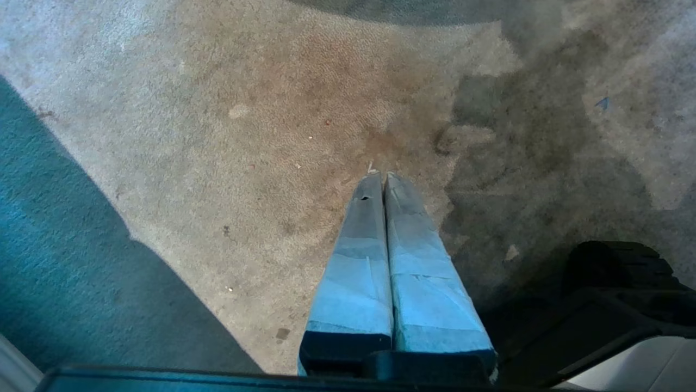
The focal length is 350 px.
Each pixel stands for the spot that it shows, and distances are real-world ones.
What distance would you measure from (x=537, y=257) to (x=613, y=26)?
0.311 meters

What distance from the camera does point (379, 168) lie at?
482 mm

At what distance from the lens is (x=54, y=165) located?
19.54 inches

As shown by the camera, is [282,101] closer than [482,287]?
Yes

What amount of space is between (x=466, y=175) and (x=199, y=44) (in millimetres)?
392

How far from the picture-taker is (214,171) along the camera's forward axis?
1.610ft

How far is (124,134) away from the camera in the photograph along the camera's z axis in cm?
48.3

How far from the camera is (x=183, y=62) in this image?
1.505 feet

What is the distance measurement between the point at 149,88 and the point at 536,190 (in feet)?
1.778

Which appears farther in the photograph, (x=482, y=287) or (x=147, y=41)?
(x=482, y=287)

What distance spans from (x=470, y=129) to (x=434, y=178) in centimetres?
7.9

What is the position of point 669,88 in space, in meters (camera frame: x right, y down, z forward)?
(0.411, -0.145, 0.448)

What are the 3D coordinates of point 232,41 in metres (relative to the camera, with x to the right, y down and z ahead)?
(-0.148, -0.207, 0.451)

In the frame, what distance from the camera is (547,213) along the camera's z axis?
19.32 inches

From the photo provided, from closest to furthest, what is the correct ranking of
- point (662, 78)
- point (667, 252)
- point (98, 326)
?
point (662, 78) < point (667, 252) < point (98, 326)

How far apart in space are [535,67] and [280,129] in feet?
1.118

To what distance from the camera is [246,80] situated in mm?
462

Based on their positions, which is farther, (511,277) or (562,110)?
(511,277)

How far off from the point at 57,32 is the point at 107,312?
1.326 feet

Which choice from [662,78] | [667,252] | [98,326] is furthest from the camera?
[98,326]

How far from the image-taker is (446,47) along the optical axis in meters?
0.445

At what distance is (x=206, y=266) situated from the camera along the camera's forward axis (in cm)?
52.4

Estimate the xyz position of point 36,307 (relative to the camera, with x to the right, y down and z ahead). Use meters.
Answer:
(-0.488, 0.166, 0.551)
